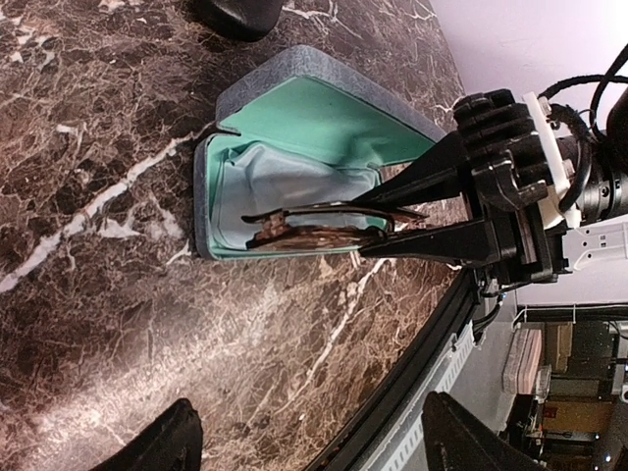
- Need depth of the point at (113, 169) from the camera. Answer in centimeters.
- roughly 14.2 centimeters
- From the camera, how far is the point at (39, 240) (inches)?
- roughly 4.5 inches
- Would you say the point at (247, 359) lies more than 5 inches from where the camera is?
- yes
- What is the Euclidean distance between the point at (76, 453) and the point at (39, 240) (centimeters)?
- roughly 10.1 centimeters
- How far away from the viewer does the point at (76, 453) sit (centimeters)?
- roughly 11.0 centimeters
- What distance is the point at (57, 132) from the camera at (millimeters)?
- roughly 122 millimeters
